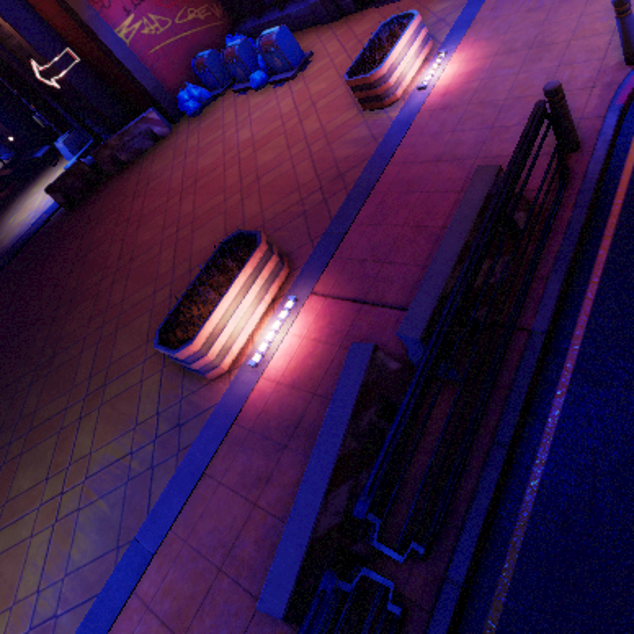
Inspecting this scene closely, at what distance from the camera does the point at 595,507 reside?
4601 millimetres

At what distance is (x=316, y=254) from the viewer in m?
8.50

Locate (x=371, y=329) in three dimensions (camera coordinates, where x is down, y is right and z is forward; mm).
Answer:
(114, 744, 6934)

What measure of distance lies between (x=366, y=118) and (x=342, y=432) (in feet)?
23.6

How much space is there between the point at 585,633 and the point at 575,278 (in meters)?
3.37

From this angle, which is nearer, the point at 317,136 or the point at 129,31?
the point at 317,136

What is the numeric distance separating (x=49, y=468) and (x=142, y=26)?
13.0 meters

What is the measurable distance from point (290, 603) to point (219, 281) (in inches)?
183

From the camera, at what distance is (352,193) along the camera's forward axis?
29.2 feet

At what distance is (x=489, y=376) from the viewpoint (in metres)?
5.50

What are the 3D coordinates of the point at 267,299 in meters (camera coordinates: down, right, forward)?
(-0.33, -0.74, 8.30)

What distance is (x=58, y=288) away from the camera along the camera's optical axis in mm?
13705

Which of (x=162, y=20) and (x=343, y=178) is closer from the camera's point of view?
(x=343, y=178)

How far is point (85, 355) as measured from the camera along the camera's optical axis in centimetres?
1084

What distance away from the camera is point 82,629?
694cm

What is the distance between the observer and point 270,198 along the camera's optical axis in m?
10.4

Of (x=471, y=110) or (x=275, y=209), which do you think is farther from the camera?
(x=275, y=209)

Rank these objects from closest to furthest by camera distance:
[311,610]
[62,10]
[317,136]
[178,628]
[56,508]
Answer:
[311,610]
[178,628]
[56,508]
[317,136]
[62,10]

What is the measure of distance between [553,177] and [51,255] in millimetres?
14004

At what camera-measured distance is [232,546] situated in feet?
20.9

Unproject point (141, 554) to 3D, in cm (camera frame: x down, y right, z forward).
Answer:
(278, -207, 706)

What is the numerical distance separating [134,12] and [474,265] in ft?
50.4

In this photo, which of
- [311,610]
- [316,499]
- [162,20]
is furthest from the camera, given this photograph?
[162,20]
